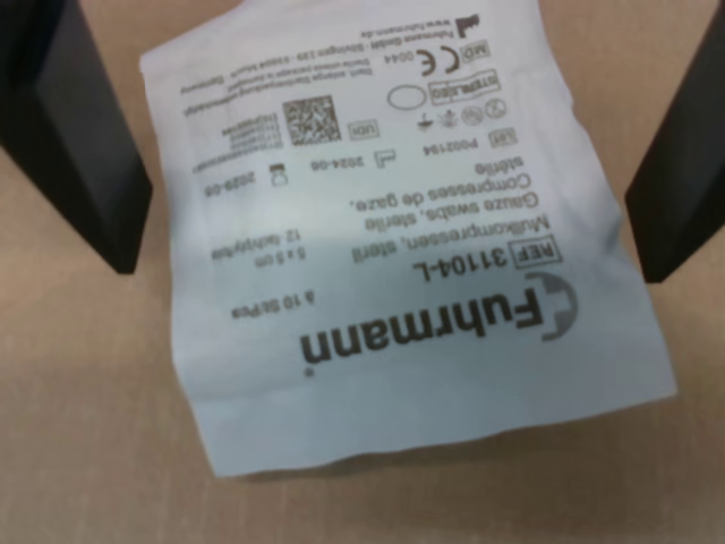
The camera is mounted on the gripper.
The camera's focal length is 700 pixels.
Q: In this picture, how far from the camera is pixel (1, 466)? Use m.
A: Somewhere near 0.116 meters.
Q: Assess if pixel (605, 224) is at a larger distance from the camera than pixel (602, 102). True or false?
A: false
Q: How far is pixel (484, 209) from where the picture was taken? Use m.
A: About 0.110 meters.
Q: Estimate depth: pixel (679, 475). Use m.
A: About 0.120 meters.
Q: Pixel (602, 102) from pixel (679, 475), distance? Use m.
A: Approximately 0.076 meters.
Q: I'd like the distance from the camera to pixel (535, 383). Use m.
A: That's 0.104 meters.
Q: Say the depth of pixel (401, 45). Use m.
A: 0.121 meters or so.
